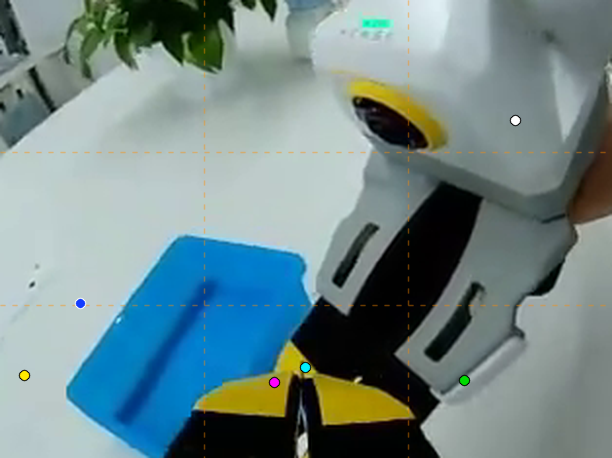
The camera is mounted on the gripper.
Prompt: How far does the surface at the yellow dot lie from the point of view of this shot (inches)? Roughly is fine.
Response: 13

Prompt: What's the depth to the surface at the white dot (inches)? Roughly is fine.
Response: 3

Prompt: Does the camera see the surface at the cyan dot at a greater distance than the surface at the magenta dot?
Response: yes

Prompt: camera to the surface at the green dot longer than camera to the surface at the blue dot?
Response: no

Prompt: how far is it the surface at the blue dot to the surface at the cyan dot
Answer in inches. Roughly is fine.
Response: 13

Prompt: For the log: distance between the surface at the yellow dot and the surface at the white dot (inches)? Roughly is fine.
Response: 18

